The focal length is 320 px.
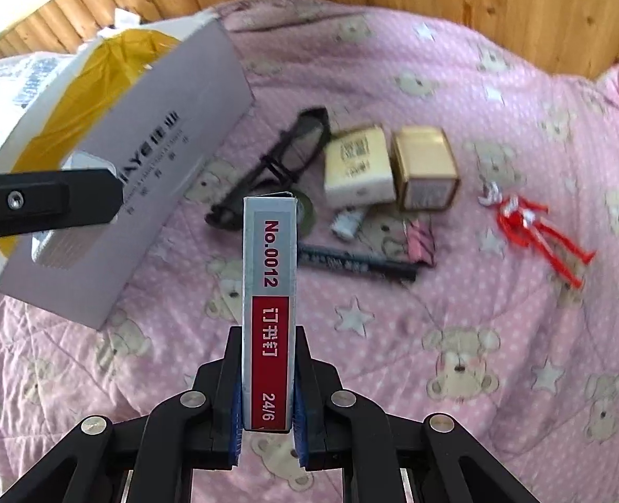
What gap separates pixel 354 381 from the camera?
0.208 meters

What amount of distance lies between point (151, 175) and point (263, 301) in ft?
0.742

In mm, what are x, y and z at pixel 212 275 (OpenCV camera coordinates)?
(-79, 20, 256)

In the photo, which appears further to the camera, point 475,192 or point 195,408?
point 475,192

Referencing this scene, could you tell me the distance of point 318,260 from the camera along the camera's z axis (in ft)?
0.798

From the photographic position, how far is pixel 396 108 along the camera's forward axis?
1.011 ft

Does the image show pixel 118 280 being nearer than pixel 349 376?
No

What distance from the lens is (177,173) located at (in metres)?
0.281

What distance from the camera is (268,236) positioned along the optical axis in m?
0.082

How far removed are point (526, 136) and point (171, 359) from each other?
401 millimetres

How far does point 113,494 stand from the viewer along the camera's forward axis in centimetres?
4.6

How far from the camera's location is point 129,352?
23.9cm

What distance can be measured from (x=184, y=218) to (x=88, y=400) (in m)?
0.198

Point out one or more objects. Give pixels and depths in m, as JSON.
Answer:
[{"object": "staple box", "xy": [268, 310], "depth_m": 0.082}]

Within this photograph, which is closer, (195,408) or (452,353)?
(195,408)

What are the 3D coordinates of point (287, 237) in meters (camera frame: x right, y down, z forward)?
(-0.005, -0.004, 0.083)

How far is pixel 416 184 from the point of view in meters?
0.226

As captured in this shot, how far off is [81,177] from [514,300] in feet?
0.889
